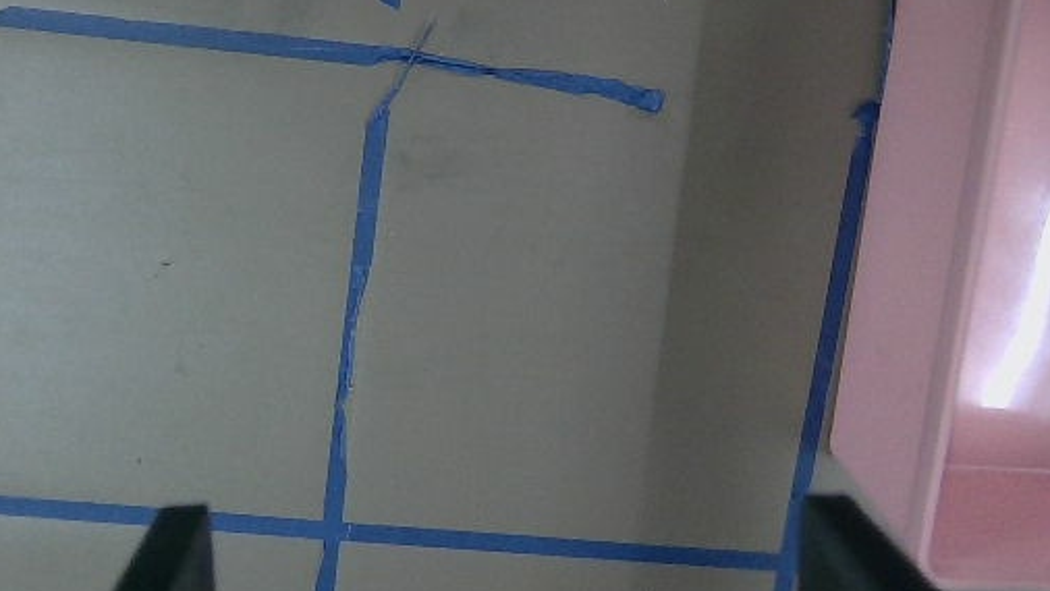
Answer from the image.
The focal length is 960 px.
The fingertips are 0.305m off the table.
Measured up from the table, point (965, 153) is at 0.084m.
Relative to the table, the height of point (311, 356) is 0.000m.
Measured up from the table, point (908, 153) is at 0.036m.
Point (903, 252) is 0.045m above the table.
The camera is 0.454m above the table.
